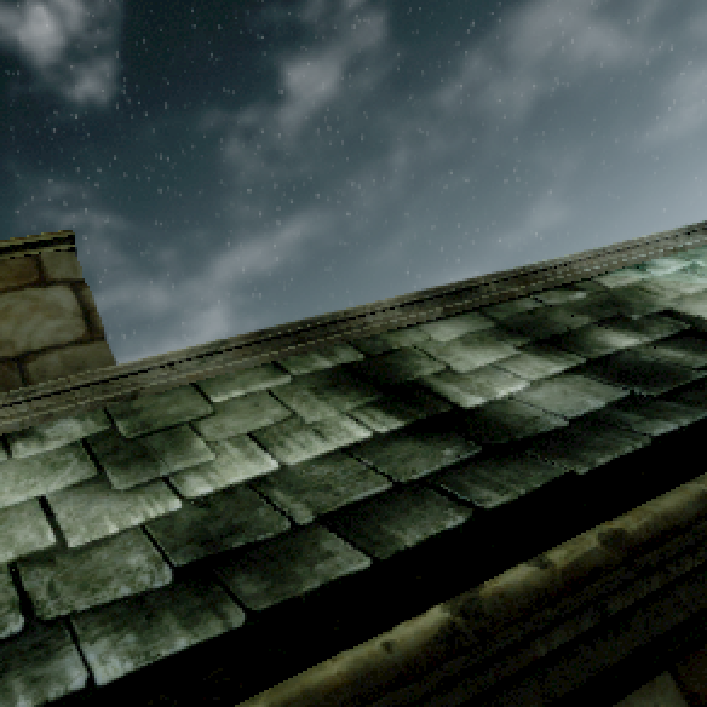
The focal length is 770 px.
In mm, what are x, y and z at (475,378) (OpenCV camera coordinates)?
(599, 123, 3790)

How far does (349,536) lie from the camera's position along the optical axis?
259 cm

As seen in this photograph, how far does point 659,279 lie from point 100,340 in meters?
3.48

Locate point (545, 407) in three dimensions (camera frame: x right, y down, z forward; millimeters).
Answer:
(851, 239, 3425)

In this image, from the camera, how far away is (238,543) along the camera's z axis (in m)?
2.61

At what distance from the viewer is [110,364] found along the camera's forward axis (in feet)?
13.4

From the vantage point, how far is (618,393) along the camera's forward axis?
350 centimetres

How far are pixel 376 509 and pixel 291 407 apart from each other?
94cm

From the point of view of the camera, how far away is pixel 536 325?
4384 millimetres

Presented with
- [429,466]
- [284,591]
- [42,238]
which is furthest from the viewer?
[42,238]

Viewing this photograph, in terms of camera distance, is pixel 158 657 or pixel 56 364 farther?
pixel 56 364

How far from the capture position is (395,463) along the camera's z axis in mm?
3045

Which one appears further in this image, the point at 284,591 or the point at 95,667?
the point at 284,591

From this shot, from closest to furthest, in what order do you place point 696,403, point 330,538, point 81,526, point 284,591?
point 284,591
point 330,538
point 81,526
point 696,403

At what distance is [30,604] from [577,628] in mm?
1616

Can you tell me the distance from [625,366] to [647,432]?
0.79 meters

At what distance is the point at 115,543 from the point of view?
105 inches

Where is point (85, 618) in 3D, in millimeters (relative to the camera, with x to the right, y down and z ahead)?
(-783, 776, 2303)

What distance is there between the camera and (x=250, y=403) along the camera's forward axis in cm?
360

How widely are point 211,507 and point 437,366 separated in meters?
1.49

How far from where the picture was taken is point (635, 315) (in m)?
4.48

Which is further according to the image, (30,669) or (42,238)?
(42,238)

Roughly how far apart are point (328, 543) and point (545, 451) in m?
1.00
